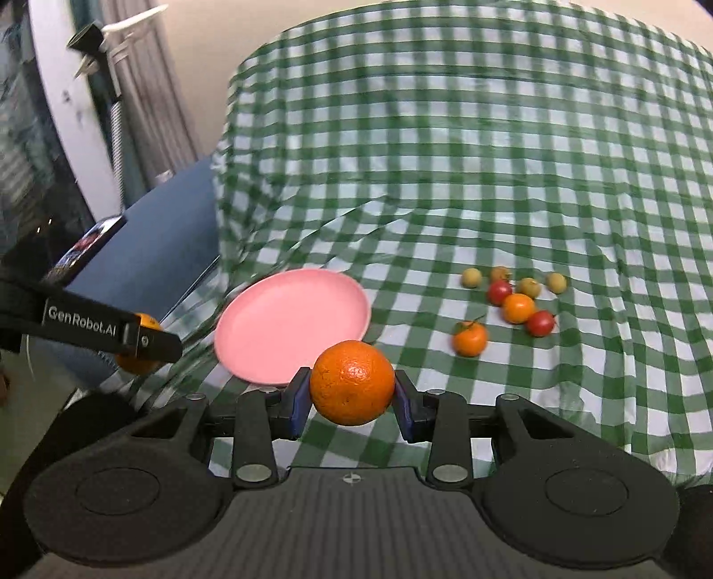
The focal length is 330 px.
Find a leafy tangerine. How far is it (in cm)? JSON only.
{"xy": [469, 340], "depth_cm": 33.5}
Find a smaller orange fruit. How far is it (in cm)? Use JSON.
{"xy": [517, 308], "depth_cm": 35.8}
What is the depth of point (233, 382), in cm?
36.6
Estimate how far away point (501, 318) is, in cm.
37.9
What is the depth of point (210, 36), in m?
0.73
